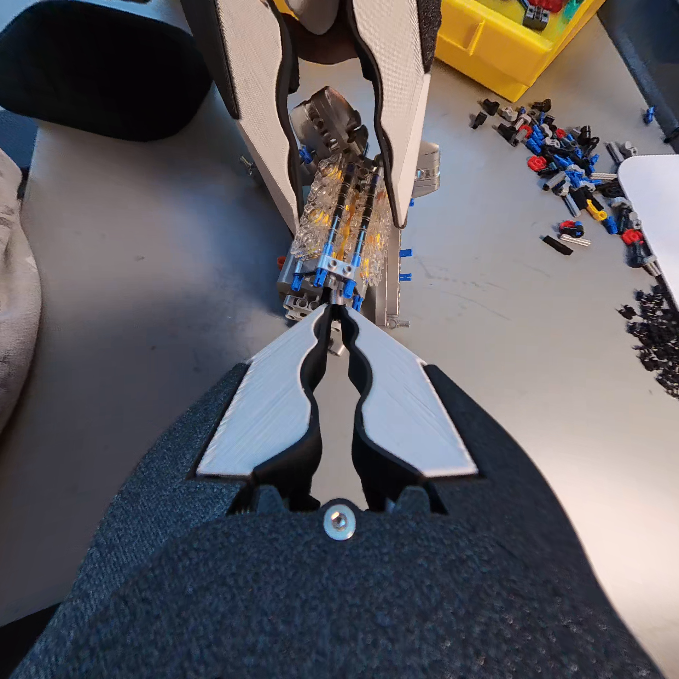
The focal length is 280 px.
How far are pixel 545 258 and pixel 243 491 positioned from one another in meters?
0.275

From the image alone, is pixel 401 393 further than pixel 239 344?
No

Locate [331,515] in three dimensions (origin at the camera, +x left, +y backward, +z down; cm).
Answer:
(0.1, -5.4, 3.4)

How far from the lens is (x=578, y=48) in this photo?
1.018 feet

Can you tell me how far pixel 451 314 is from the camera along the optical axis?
0.216 m

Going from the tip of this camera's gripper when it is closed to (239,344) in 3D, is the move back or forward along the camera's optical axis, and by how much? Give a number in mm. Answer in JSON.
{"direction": "forward", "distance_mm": 49}

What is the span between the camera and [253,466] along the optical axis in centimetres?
6.5

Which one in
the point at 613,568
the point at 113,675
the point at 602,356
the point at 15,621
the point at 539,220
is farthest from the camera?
the point at 539,220

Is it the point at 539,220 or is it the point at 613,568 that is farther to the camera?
the point at 539,220

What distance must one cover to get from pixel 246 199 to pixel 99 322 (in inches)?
5.60

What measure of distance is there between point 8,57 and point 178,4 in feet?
0.545

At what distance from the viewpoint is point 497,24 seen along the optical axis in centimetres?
23.4

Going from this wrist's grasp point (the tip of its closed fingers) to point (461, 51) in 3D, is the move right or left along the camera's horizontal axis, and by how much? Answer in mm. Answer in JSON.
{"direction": "right", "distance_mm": 114}

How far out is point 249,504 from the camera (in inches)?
2.39

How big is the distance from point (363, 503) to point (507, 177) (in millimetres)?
293

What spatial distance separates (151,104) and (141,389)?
9.42 inches

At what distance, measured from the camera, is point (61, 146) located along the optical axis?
0.239 m

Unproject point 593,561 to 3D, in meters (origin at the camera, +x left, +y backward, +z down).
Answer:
(-0.156, -0.175, 0.137)

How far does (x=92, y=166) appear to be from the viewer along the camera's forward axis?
235mm

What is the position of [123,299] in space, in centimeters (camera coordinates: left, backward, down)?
(15.6, -20.5, -2.9)

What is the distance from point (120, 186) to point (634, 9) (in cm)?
59.9

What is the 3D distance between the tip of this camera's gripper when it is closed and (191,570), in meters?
0.121

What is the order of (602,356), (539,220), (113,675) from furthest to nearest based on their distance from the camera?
(539,220), (602,356), (113,675)

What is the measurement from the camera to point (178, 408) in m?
0.187

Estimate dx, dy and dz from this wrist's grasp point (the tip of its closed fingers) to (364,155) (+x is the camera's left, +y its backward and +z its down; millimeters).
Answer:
(-15, -12, -92)

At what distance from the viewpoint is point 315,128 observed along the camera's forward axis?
0.509ft

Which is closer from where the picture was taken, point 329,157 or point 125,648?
point 125,648
